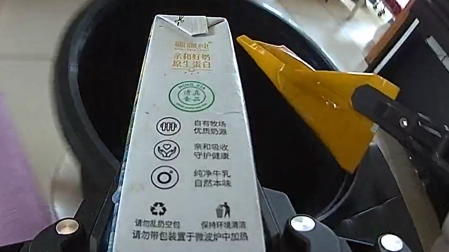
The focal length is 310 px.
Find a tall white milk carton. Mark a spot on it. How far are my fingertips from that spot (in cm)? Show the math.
Where the fingertips would meet: pixel (184, 174), depth: about 13.1 cm
Tall white milk carton: pixel (187, 231), depth: about 6.8 cm
Forward = object depth - fingertip depth = 6.8 - 13.1 = -6.3 cm
Right of the fingertips: about 0.1 cm
Down from the fingertips: about -0.3 cm
Total distance = sqrt(forward^2 + right^2 + down^2) = sqrt((-6.3)^2 + 0.1^2 + (-0.3)^2) = 6.3 cm
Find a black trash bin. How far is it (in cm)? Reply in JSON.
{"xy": [102, 46], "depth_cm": 22.0}
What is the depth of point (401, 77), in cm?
168.5
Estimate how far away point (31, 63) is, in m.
1.115
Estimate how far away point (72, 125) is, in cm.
14.4
